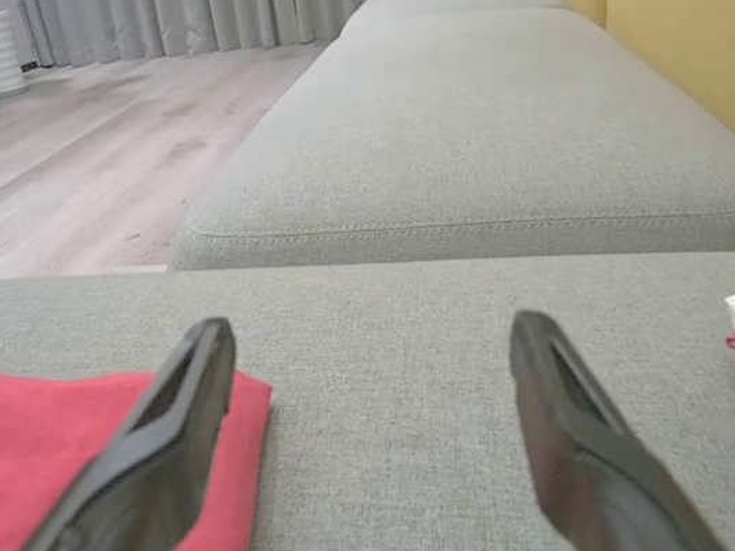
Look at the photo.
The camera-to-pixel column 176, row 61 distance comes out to 348 cm.
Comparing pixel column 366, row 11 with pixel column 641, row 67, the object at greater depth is pixel column 366, row 11.
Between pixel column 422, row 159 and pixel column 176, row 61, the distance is 319 cm.
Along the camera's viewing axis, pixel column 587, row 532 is 8 cm out.
